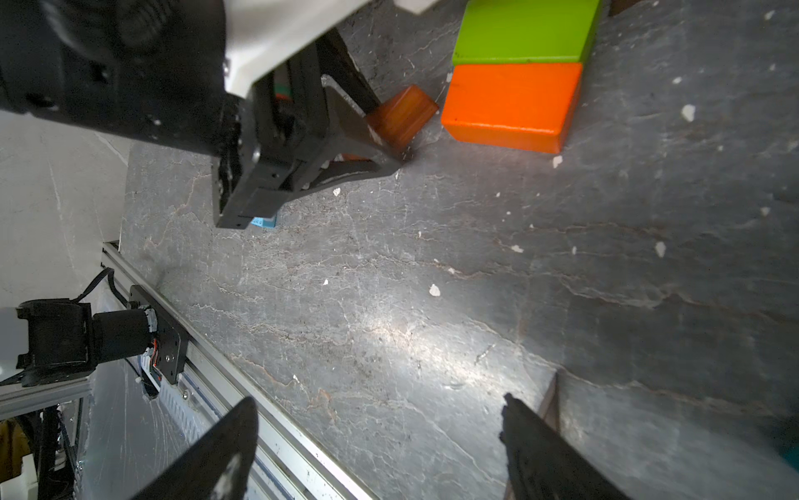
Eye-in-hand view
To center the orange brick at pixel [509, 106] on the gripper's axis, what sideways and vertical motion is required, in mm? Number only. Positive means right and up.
59, 85

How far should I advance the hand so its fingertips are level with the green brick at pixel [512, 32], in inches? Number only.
4.1

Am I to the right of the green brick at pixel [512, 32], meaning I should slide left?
No

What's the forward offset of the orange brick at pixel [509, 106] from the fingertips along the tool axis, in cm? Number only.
8.8

